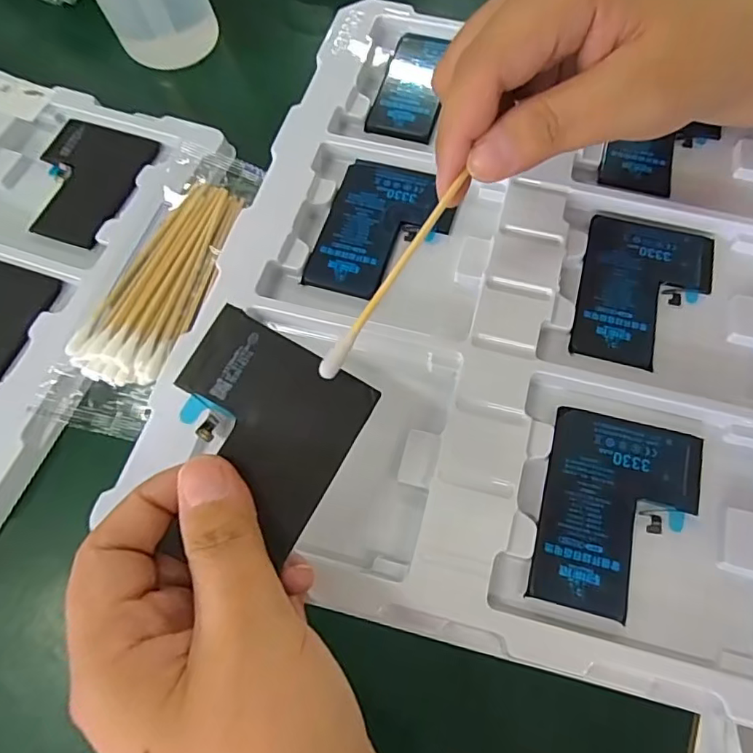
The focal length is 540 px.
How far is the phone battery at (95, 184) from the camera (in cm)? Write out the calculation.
Endpoints: (117, 130), (43, 237)
Real span ≈ 7.5 cm
Apparent span = √((117 − 43)² + (237 − 130)²) = 130 px
Depth = focal length × real span ÷ apparent span = 540 × 7.5 ÷ 130 = 31.2 cm
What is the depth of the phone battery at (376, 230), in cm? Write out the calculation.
Endpoints: (400, 167), (345, 295)
Real span ≈ 6.9 cm
Apparent span = √((400 − 345)² + (295 − 167)²) = 139 px
Depth = focal length × real span ÷ apparent span = 540 × 6.9 ÷ 139 = 26.8 cm
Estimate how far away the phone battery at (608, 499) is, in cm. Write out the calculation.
Endpoints: (634, 422), (599, 616)
Real span ≈ 7.9 cm
Apparent span = √((634 − 599)² + (616 − 422)²) = 197 px
Depth = focal length × real span ÷ apparent span = 540 × 7.9 ÷ 197 = 21.7 cm
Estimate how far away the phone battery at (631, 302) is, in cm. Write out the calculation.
Endpoints: (657, 224), (629, 366)
Real span ≈ 6.8 cm
Apparent span = √((657 − 629)² + (366 − 224)²) = 145 px
Depth = focal length × real span ÷ apparent span = 540 × 6.8 ÷ 145 = 25.3 cm
